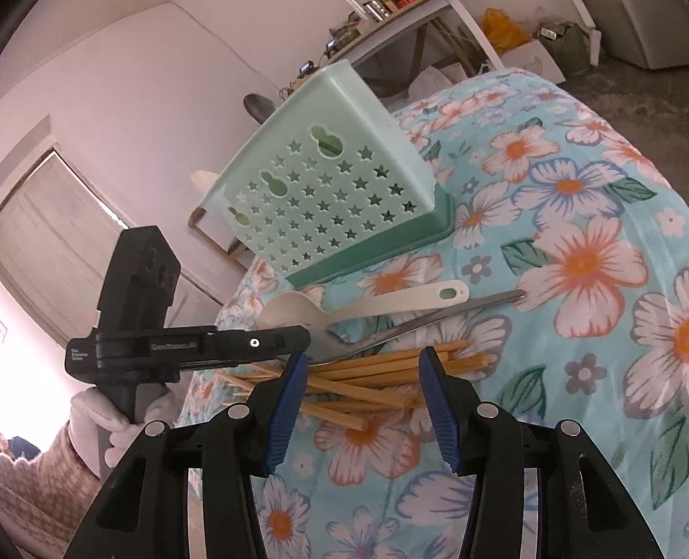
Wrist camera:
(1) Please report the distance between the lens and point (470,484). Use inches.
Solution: about 3.3in
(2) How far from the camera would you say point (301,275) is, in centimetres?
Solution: about 29.0cm
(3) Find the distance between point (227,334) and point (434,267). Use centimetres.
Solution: about 13.2cm
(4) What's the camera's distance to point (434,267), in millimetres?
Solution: about 176mm
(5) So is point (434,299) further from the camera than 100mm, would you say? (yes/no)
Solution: yes
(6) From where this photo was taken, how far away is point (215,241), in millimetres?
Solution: about 1494mm
